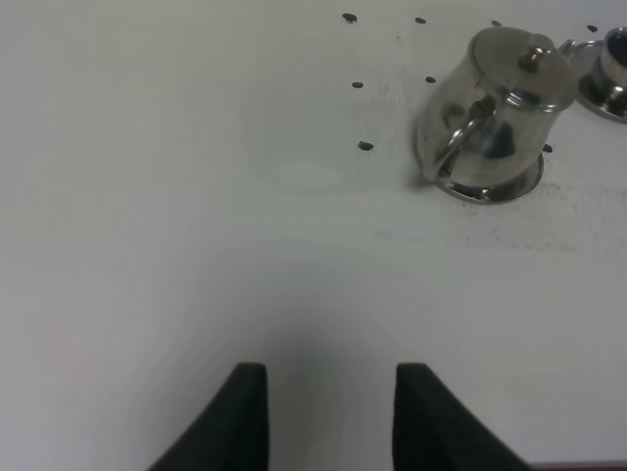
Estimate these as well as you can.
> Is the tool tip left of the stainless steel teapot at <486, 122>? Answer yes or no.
Yes.
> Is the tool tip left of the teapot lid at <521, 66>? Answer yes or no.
Yes.
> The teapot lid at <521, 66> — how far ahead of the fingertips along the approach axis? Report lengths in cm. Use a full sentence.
Counting only the direction the gripper points, the teapot lid at <521, 66> is ahead of the jaw tips by 27.1 centimeters.
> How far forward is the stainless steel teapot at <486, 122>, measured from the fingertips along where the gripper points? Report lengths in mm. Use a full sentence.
Along where the gripper points, the separation between its tips and the stainless steel teapot at <486, 122> is 267 millimeters.
